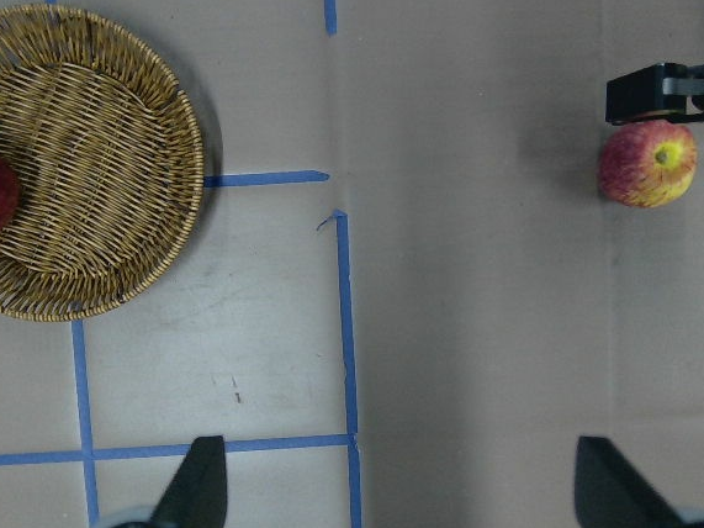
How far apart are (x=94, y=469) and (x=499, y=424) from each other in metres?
0.37

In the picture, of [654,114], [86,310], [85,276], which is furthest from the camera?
[85,276]

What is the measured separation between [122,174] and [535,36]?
0.38 m

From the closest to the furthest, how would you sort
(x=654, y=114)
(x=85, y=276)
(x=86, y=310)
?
(x=654, y=114) < (x=86, y=310) < (x=85, y=276)

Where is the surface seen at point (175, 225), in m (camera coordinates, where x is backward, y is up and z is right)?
(-0.475, 0.032, -0.147)

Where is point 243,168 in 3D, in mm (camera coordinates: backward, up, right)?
(-499, 84, -95)

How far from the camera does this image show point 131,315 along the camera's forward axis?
501mm

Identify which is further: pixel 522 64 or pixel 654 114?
pixel 522 64

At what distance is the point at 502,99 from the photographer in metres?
0.51

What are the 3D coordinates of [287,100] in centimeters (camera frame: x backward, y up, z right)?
(-49.8, 14.2, -5.6)

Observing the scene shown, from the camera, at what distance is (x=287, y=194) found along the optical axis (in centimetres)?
50.2

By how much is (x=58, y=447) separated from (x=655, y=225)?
0.57 metres

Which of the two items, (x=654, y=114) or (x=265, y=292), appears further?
(x=265, y=292)

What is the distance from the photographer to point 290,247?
50.5 cm

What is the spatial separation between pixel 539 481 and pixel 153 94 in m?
0.48

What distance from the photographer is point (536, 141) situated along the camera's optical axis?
510 millimetres

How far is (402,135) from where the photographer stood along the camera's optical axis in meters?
0.50

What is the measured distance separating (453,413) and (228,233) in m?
0.26

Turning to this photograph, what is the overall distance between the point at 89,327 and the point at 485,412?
361mm

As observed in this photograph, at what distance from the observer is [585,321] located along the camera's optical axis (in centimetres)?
51.9

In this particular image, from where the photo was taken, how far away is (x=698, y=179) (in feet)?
1.71

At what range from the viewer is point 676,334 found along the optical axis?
52.5 cm

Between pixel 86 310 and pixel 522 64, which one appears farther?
pixel 522 64
